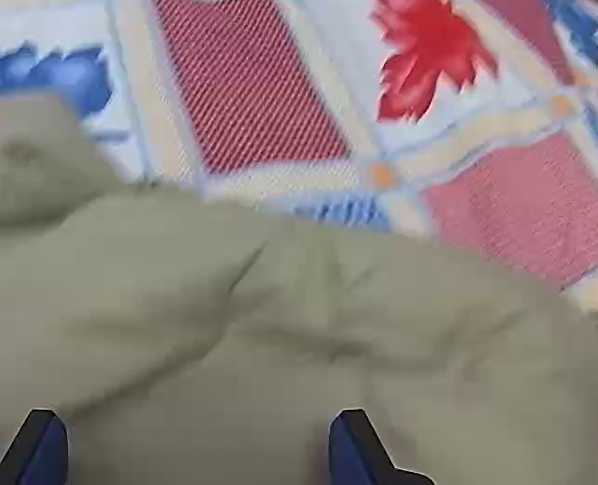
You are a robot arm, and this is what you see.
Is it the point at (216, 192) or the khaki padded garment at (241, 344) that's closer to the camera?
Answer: the khaki padded garment at (241, 344)
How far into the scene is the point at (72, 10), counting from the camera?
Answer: 32.5 centimetres
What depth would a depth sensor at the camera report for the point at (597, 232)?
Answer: 33.4 centimetres
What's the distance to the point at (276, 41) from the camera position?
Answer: 36.6 centimetres
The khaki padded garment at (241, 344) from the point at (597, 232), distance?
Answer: 28.5 centimetres
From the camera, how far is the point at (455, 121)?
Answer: 35.6 centimetres
